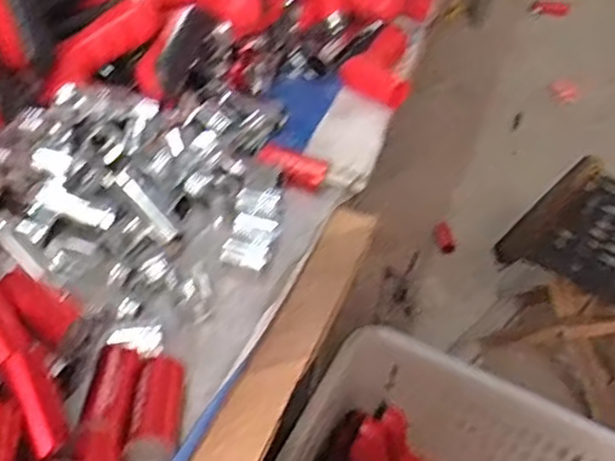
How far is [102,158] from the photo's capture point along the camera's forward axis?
560 millimetres

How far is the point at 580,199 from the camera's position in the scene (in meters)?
1.088

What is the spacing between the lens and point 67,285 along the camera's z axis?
1.639 feet

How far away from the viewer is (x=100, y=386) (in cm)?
43.0

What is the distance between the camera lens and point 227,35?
65.3cm

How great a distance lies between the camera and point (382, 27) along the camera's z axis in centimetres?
79.1

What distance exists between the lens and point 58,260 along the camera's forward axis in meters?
0.514

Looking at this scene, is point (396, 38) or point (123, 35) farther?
point (396, 38)

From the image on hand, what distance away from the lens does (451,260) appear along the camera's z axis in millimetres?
1344

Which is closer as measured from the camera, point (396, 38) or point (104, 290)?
point (104, 290)

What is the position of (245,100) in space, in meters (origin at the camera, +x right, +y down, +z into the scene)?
(-0.061, -0.127, 0.669)

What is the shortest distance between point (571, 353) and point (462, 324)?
7.71 inches

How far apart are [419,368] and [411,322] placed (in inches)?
16.39

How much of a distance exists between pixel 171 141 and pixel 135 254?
0.365 feet

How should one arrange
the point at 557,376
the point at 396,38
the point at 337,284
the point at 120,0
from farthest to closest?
the point at 557,376, the point at 396,38, the point at 120,0, the point at 337,284

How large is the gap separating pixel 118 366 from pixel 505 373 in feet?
3.023

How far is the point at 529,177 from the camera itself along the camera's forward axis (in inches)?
68.63

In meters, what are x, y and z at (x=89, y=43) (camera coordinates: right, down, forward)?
(-0.182, -0.156, 0.562)

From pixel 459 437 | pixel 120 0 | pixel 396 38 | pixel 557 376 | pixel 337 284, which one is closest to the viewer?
pixel 337 284

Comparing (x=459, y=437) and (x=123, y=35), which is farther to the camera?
(x=459, y=437)

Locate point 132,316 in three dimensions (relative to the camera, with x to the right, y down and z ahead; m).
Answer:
(-0.123, 0.060, 0.482)

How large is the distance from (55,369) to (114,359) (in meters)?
0.040

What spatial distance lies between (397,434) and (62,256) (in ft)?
2.004
